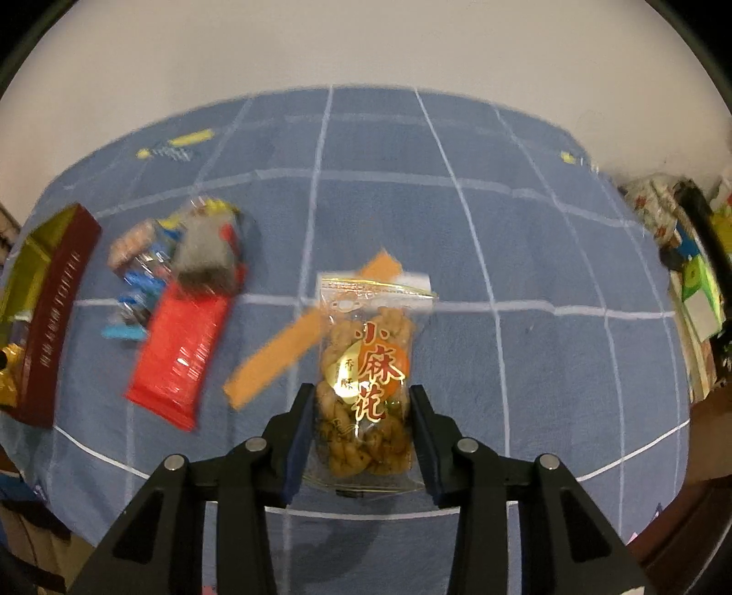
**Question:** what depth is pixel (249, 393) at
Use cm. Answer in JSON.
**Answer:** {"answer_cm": 15.0}

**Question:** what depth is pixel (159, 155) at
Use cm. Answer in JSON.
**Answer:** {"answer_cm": 26.4}

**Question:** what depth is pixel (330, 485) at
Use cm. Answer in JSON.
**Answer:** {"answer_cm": 10.3}

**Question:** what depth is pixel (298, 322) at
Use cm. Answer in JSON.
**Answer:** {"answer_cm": 16.8}

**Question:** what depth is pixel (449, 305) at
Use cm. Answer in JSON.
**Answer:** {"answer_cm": 17.5}

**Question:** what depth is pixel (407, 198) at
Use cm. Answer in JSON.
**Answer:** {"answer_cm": 21.5}

